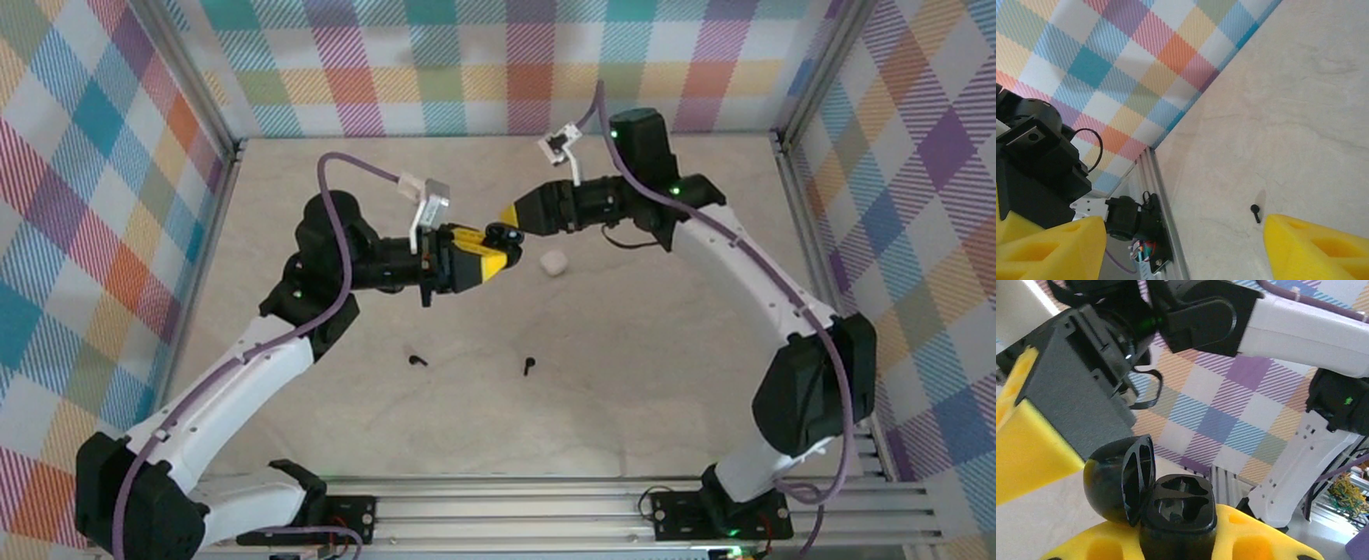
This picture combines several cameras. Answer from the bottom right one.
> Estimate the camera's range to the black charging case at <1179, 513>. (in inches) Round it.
Around 3 in
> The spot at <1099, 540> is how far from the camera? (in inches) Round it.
Around 3 in
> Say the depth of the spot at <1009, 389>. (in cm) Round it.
Around 10 cm
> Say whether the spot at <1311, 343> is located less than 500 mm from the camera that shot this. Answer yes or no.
Yes
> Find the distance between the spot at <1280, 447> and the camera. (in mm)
Around 779 mm
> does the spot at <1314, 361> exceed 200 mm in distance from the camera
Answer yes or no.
Yes
